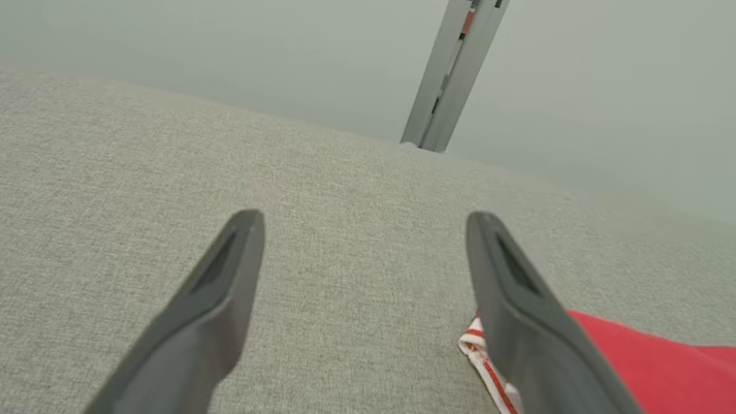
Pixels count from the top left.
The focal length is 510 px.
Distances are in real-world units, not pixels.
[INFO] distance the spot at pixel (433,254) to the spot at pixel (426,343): 7.4cm
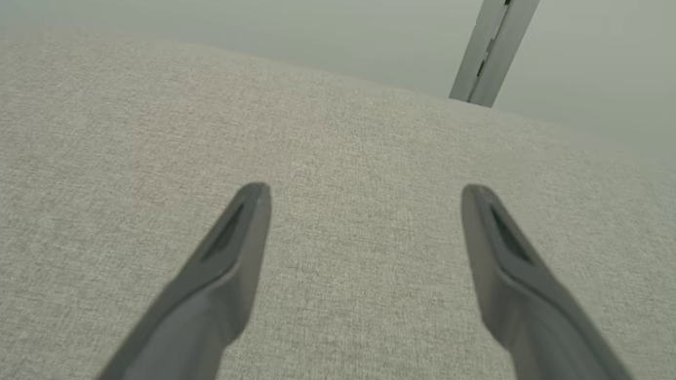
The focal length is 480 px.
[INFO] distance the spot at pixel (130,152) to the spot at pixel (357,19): 49.2cm
